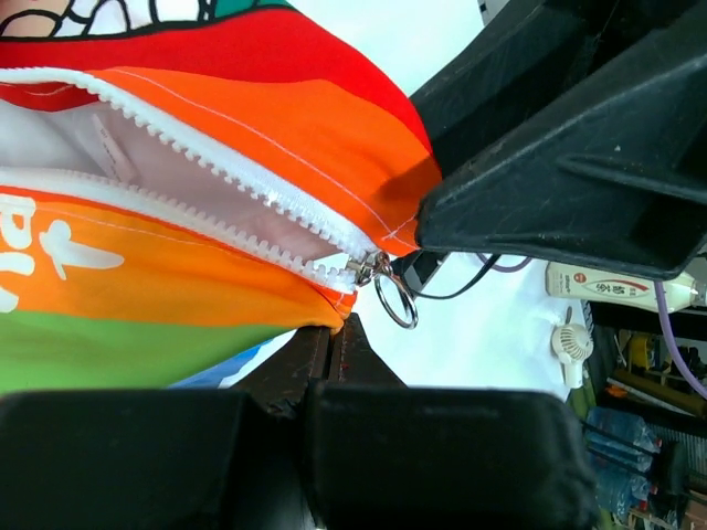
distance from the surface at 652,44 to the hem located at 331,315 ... 0.100 m
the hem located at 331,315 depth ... 0.124 m
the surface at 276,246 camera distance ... 0.123 m
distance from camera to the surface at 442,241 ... 0.098 m
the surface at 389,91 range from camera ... 0.113 m
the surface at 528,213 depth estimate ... 0.104 m
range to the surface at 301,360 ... 0.096 m
